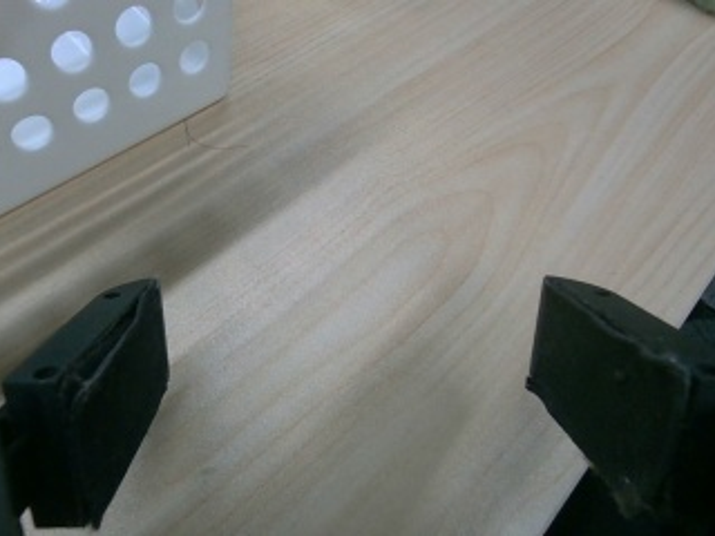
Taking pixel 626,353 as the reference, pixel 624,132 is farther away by 103 mm.
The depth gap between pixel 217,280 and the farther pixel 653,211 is 41 mm.
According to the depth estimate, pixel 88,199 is 123 mm from the camera.
